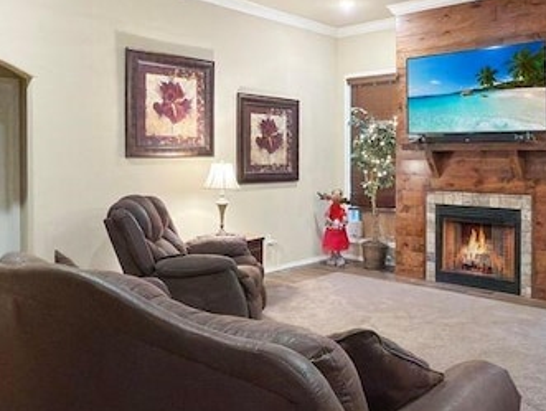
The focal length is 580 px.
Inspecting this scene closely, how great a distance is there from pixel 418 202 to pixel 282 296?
1936mm

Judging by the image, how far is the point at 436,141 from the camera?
5.98m

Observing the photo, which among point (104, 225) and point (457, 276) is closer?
point (104, 225)

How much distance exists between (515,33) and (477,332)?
9.65ft

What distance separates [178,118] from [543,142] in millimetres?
3393

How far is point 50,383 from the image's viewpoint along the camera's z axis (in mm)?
2032

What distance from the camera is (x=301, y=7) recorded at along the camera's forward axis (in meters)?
6.41

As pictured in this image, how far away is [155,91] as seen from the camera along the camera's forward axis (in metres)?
5.45

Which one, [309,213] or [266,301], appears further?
[309,213]

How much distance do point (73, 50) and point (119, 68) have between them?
16.8 inches

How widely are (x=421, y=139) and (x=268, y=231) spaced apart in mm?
1971

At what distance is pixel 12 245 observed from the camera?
220 inches

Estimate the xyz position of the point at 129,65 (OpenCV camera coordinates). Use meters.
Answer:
(-1.25, -1.22, 5.25)

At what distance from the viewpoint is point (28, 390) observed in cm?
222

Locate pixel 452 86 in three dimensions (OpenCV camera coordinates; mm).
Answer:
(1790, -1174, 5764)

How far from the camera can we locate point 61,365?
75.3 inches

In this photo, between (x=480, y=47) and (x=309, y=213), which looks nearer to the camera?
(x=480, y=47)

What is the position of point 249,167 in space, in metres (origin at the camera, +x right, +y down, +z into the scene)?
(-0.24, -0.40, 6.36)

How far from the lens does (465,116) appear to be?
18.6ft

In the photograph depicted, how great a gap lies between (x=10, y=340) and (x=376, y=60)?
5807 millimetres

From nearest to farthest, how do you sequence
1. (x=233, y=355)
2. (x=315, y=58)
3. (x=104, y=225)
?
(x=233, y=355) → (x=104, y=225) → (x=315, y=58)

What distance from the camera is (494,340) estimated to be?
4.07 m

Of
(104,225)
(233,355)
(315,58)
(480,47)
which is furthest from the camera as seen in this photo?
(315,58)
